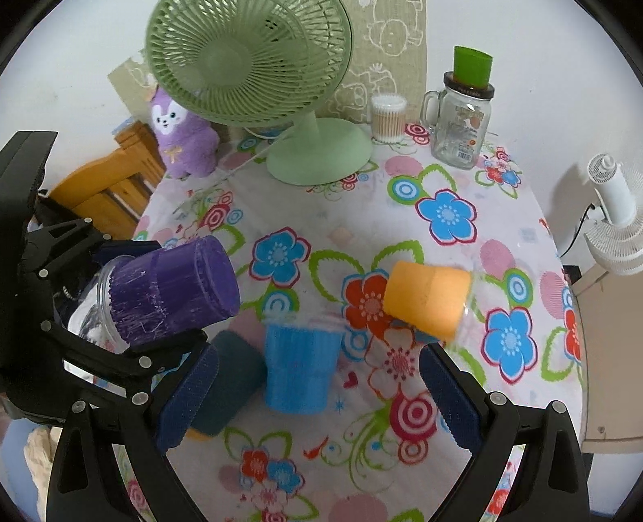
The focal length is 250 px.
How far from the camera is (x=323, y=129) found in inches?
15.12

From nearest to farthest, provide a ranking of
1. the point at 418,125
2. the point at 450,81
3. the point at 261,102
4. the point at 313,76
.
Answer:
1. the point at 313,76
2. the point at 261,102
3. the point at 450,81
4. the point at 418,125

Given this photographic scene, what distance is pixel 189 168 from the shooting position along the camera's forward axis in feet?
1.31

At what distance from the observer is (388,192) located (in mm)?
322

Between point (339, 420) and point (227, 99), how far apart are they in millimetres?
334

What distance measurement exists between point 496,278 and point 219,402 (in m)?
0.32

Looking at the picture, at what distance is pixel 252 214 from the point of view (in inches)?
13.49

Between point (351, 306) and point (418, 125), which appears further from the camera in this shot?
point (418, 125)

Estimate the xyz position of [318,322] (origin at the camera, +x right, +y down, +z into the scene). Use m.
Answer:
(-0.003, 0.063, 0.252)

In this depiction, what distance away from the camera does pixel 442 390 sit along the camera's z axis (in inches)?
3.21

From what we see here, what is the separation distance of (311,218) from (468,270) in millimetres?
203

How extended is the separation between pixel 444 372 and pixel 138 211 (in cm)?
82.6

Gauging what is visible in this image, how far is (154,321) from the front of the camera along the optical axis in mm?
116

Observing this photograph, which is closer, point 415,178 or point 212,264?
point 212,264

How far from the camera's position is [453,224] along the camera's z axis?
0.28 metres

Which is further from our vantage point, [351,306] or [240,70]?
[351,306]

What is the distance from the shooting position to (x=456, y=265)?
25.6 cm

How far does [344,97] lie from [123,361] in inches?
18.69

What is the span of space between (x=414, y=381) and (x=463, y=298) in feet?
0.31

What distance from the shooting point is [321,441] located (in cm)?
19.1

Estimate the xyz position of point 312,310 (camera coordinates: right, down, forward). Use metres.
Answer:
(-0.010, 0.052, 0.259)

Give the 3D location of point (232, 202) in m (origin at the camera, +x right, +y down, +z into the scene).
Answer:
(-0.137, -0.092, 0.364)

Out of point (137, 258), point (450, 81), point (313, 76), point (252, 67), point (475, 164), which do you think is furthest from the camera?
point (475, 164)
